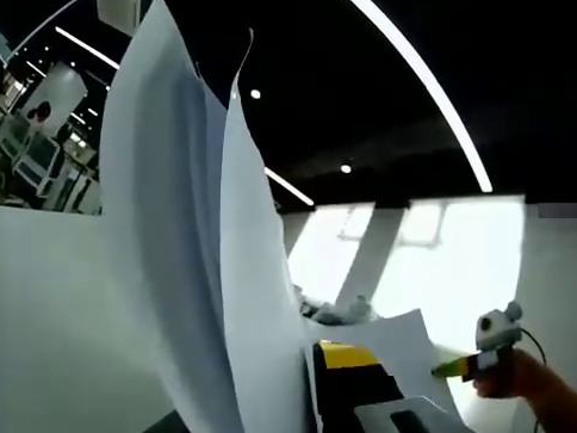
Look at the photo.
Operator: Is the spot at (291, 196) farther from the camera than the spot at (347, 174)? True or false?
Robot: True.
Operator: How far does the spot at (382, 23) lie from the point of view of this shot? In metres, please.
Robot: 1.24 meters.
Operator: So how far away from us is the spot at (472, 156) in this picture? In metres, please.
Robot: 1.82 meters.
Operator: Find the distance between the spot at (382, 227) and the camera. In metres, please.
Robot: 3.60 meters.
